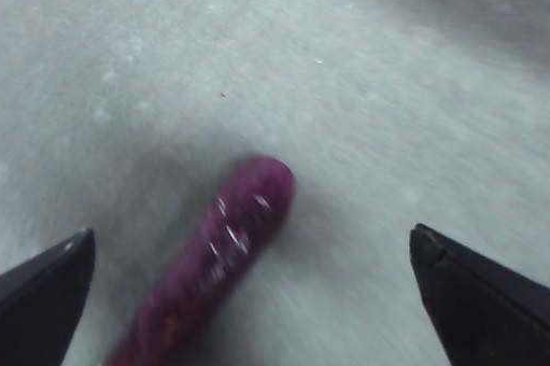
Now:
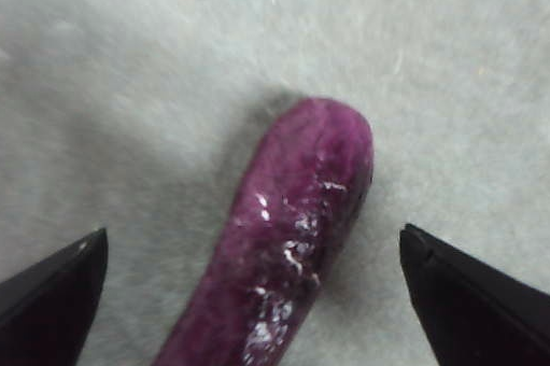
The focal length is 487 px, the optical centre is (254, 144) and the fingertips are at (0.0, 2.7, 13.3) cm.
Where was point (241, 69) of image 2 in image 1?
[236, 138]
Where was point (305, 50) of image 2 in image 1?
[275, 132]
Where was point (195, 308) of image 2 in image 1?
[179, 254]
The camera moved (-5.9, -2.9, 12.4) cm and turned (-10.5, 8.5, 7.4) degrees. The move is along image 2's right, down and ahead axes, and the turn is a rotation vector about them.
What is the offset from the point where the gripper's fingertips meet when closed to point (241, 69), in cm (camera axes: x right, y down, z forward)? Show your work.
Same point in image 1: (236, 138)
Lens distortion: small
With the camera's turn undone = (236, 138) rotated by (10.5, -8.5, -7.4) degrees = (155, 54)
Disparity in x = 155 - 241 = -86 px
Pixels from centre = 155 - 254 = -99 px
Depth = (focal length * move right - pixels from centre * move ahead) / disparity = (487 * (-5.9) - (-99) * 12.4) / (-86) = (-2873.3 - (-1227.6)) / (-86) = -1645.7 / (-86) = 19.1 cm
Right of the camera = (x - centre x) * depth / focal length = (241 - 254) * 19.1 / 487 = -0.5 cm
Down from the camera = (y - centre y) * depth / focal length = (69 - 144) * 19.1 / 487 = -2.9 cm
Offset = (right, down, depth) - fingertips = (-0.5, -2.9, 19.1) - (0.0, 2.7, 13.3) = (-0.5, -5.6, 5.8) cm
Between the fingers? no
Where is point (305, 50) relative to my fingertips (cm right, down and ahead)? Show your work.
Same point in image 1: (275, 132)
Lens distortion: small
With the camera's turn undone = (275, 132) rotated by (10.5, -8.5, -7.4) degrees = (195, 43)
Disparity in x = 195 - 305 = -110 px
Pixels from centre = 195 - 254 = -59 px
Depth = (focal length * move right - pixels from centre * move ahead) / disparity = (487 * (-5.9) - (-59) * 12.4) / (-110) = (-2873.3 - (-731.6)) / (-110) = -2141.7 / (-110) = 19.5 cm
Right of the camera = (x - centre x) * depth / focal length = (305 - 254) * 19.5 / 487 = 2.0 cm
Down from the camera = (y - centre y) * depth / focal length = (50 - 144) * 19.5 / 487 = -3.8 cm
Offset = (right, down, depth) - fingertips = (2.0, -3.8, 19.5) - (0.0, 2.7, 13.3) = (2.0, -6.5, 6.2) cm
Between the fingers? no
